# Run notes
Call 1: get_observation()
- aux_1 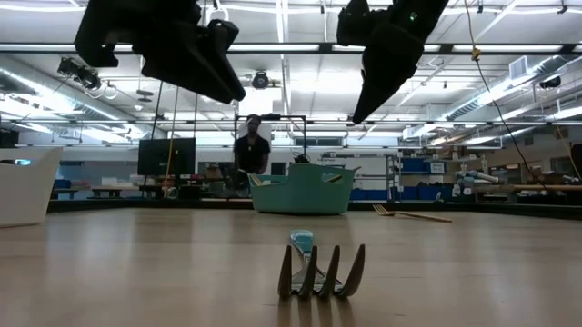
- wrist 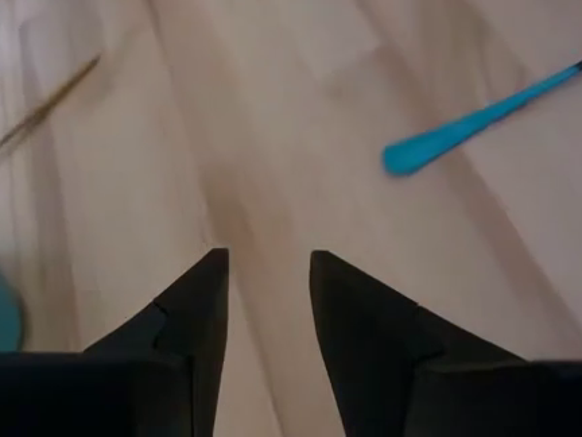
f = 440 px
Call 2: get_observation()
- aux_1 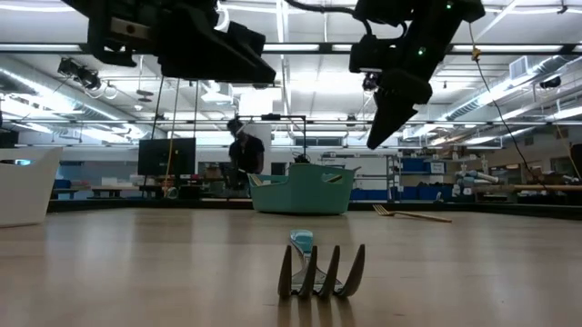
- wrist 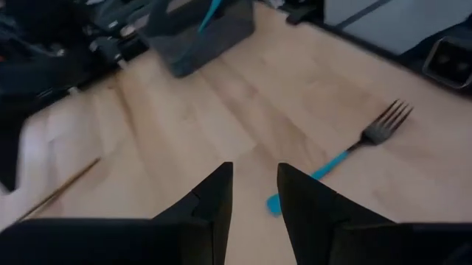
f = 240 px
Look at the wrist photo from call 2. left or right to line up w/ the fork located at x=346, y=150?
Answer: right
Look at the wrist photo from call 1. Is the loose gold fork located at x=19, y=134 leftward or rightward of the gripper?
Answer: left
